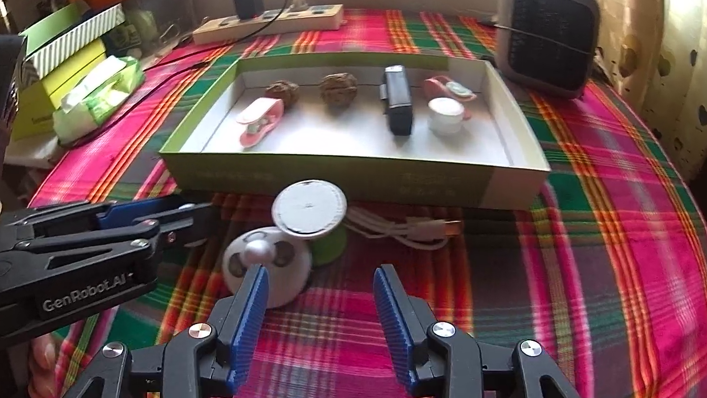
- Suppose the small heater near [548, 17] and a cup placed at the exact middle of the image trade positions. Which way does the cup travel, left or right?
- right
- Suppose the pink clip near [264, 113] is to be moved into the small heater near [548, 17]'s column of the photo. Is the needed shift toward the left?
- no
